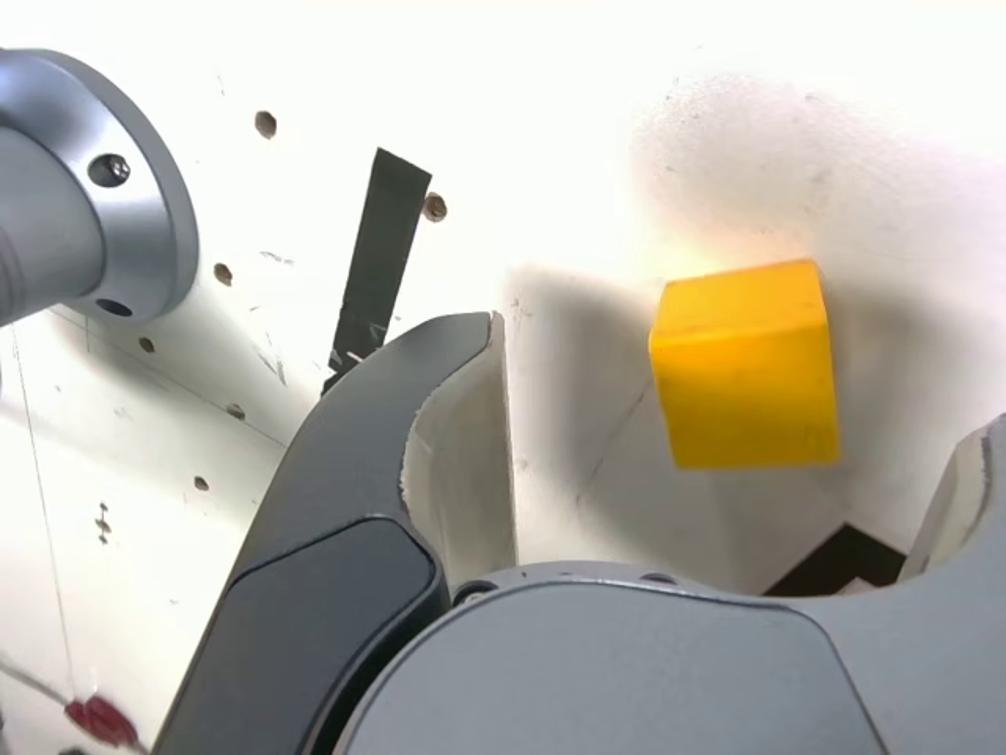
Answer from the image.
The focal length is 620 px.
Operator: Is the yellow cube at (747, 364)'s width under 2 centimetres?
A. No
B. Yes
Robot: A
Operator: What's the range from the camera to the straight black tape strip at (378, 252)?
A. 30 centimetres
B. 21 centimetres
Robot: B
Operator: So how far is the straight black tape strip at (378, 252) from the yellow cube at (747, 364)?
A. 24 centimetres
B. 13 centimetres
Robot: B
